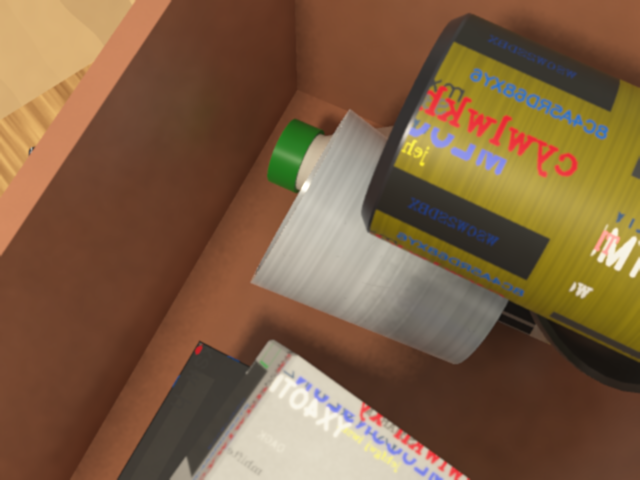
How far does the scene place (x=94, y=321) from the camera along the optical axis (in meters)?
0.379

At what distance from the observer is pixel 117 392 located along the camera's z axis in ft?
1.444

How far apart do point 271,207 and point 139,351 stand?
9.0cm

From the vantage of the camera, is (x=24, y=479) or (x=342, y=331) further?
(x=342, y=331)

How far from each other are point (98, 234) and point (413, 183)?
0.115 m

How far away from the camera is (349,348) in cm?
45.3

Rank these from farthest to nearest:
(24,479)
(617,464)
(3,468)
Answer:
1. (617,464)
2. (24,479)
3. (3,468)

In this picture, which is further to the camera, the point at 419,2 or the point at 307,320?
the point at 307,320

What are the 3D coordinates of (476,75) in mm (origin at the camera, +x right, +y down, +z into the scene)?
(43, -45, 289)

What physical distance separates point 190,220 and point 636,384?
18.8cm

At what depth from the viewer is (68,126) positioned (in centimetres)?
30.5

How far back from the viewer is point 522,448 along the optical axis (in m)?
0.436

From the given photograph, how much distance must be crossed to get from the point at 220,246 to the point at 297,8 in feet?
0.363

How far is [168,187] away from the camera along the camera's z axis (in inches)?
15.47

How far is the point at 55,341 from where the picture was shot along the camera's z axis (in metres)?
0.352

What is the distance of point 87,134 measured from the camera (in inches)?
12.12

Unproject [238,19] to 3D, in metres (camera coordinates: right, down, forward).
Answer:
(-0.030, -0.082, 0.388)
